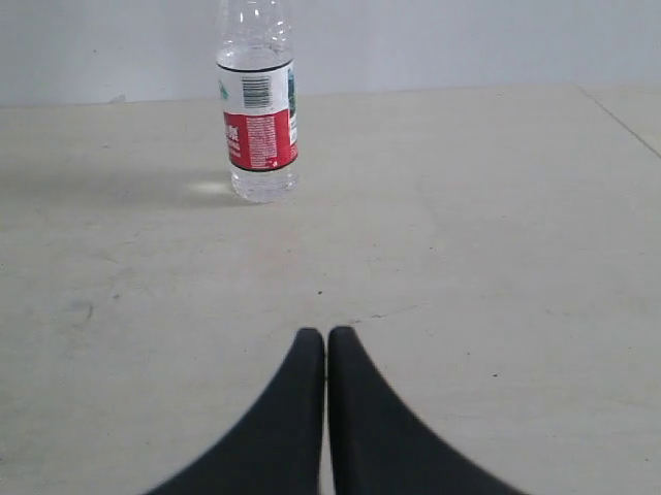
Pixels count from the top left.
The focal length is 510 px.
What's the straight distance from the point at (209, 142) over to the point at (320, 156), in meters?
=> 0.130 m
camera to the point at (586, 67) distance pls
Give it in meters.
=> 0.663 m
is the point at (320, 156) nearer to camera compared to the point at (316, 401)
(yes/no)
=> no
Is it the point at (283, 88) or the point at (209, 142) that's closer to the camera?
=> the point at (283, 88)
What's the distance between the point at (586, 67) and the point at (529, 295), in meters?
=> 0.432 m
